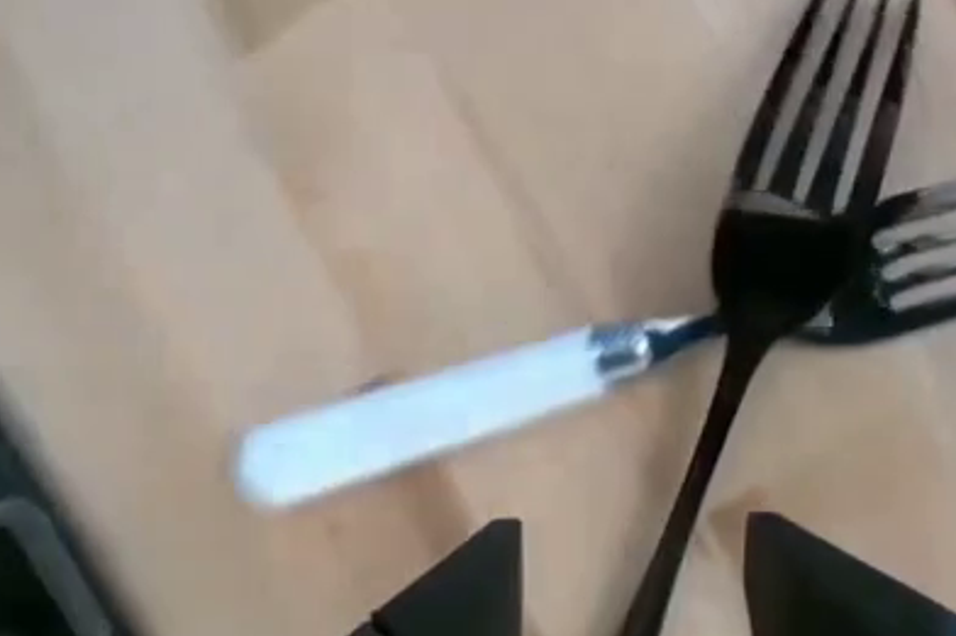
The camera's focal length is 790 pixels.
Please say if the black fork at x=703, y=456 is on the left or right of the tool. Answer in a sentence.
Compared with the jaws, the black fork at x=703, y=456 is off to the right.

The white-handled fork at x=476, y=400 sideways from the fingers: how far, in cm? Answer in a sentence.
To line the gripper up with the white-handled fork at x=476, y=400, it needs to move 2.8 centimetres left.

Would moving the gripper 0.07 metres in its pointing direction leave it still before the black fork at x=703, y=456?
No

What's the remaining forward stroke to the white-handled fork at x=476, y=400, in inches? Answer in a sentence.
The axial distance from the jaws to the white-handled fork at x=476, y=400 is 2.1 inches.

